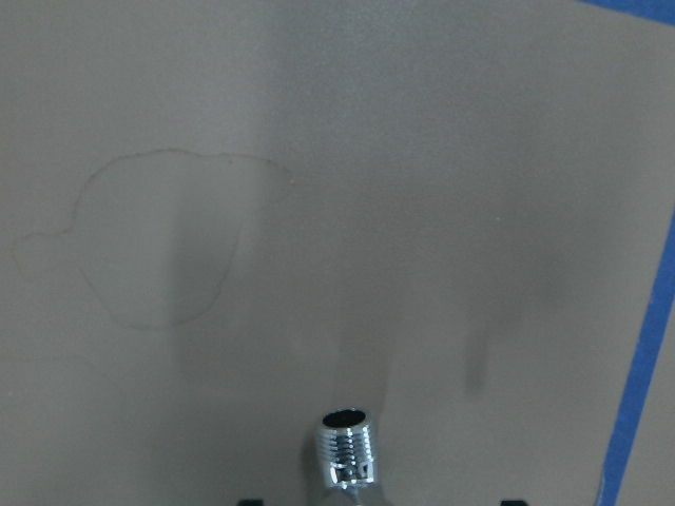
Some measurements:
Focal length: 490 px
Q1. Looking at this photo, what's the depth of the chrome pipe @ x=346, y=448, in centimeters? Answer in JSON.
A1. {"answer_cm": 15.9}

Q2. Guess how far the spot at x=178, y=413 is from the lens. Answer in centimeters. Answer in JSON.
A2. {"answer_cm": 19.1}

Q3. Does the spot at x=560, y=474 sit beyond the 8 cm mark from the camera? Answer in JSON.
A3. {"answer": true}

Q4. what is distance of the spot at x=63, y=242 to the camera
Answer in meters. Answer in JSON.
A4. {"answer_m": 0.183}

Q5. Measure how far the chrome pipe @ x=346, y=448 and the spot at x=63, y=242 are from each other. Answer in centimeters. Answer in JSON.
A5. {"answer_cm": 12.8}

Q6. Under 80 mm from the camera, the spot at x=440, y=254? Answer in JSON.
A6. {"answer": false}

